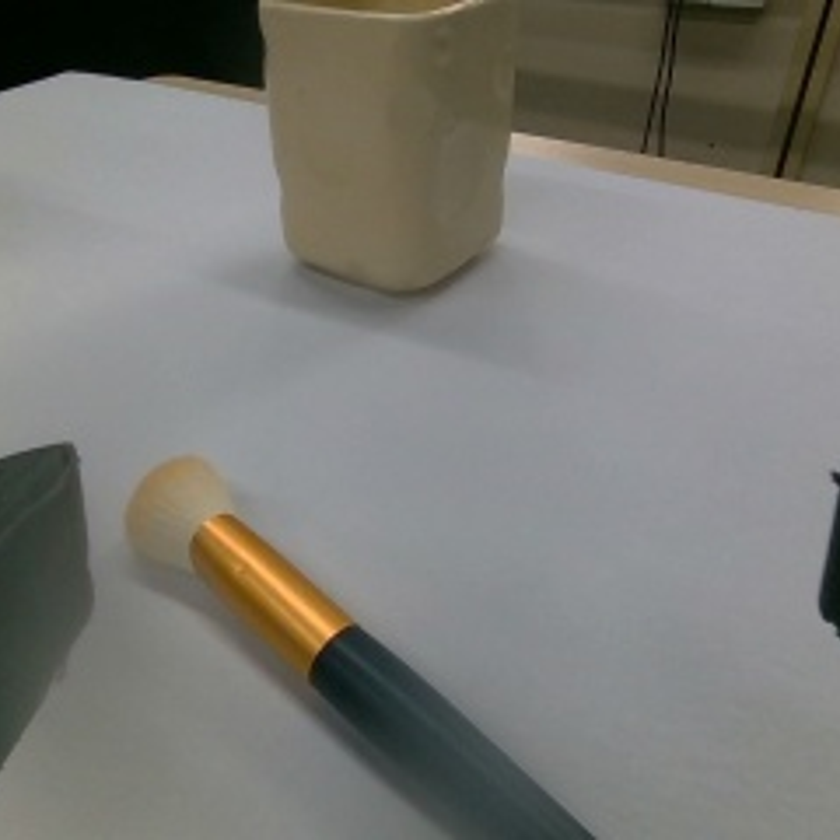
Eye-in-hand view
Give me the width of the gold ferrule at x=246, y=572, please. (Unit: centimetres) The gold ferrule at x=246, y=572: about 1.6 centimetres.
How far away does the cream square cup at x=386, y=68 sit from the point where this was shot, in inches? Estimated at 10.2 inches.
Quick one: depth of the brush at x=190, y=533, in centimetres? Maybe 18.9 centimetres.
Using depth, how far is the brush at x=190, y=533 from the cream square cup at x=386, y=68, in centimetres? I get 17.1 centimetres.
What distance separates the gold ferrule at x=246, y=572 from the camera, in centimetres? Somewhere near 18.0 centimetres.
